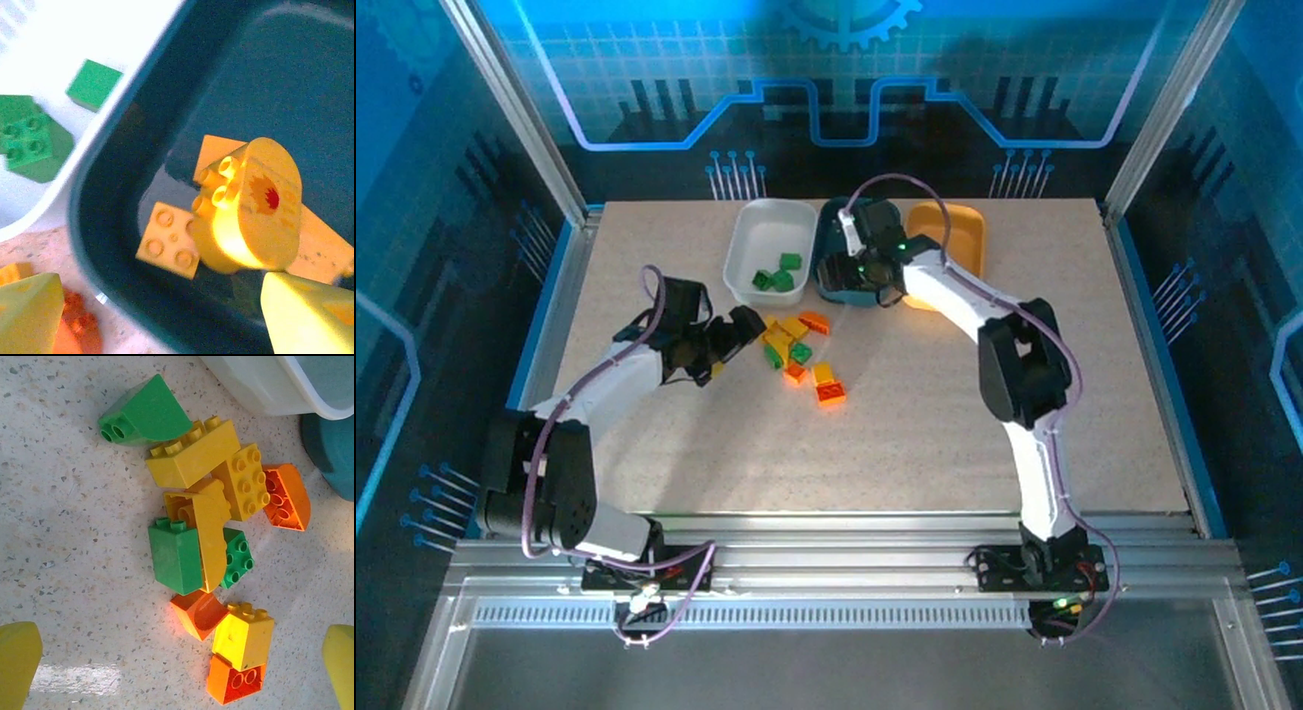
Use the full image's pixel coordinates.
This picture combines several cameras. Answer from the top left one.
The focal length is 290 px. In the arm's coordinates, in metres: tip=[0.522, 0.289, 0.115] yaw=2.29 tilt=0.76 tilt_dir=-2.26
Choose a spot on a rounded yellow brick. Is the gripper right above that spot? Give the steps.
Rounded yellow brick: pixel (256, 206)
Where the gripper would land: (184, 277)
Offset right in the image ≈ 0.037 m
Offset up in the image ≈ 0.030 m
Image right, in the arm's axes = (cos(yaw), sin(yaw)) = (cos(2.29), sin(2.29)) = (-0.659, 0.752)
Image up, in the arm's axes = (-sin(yaw), cos(yaw)) = (-0.752, -0.659)
Move = offset right × image right + offset up × image up = 0.037 × (-0.659, 0.752) + 0.030 × (-0.752, -0.659) = (-0.047, 0.008) m
New position = tip + move = (0.522, 0.289) + (-0.047, 0.008) = (0.475, 0.297) m
Distance to move = √((-0.047)² + 0.008²) = 0.048 m
Lined up (within 0.02 m)? 0.048 ≥ 0.02, so no
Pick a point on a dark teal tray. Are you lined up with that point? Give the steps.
Dark teal tray: pixel (97, 243)
Where the gripper would land: (184, 277)
Offset right in the image ≈ -0.039 m
Offset up in the image ≈ 0.017 m
Image right, in the arm's axes = (cos(yaw), sin(yaw)) = (cos(2.29), sin(2.29)) = (-0.659, 0.752)
Image up, in the arm's axes = (-sin(yaw), cos(yaw)) = (-0.752, -0.659)
Move = offset right × image right + offset up × image up = -0.039 × (-0.659, 0.752) + 0.017 × (-0.752, -0.659) = (0.013, -0.041) m
New position = tip + move = (0.522, 0.289) + (0.013, -0.041) = (0.535, 0.248) m
Distance to move = √(0.013² + (-0.041)²) = 0.043 m
Lined up (within 0.02 m)? 0.043 ≥ 0.02, so no
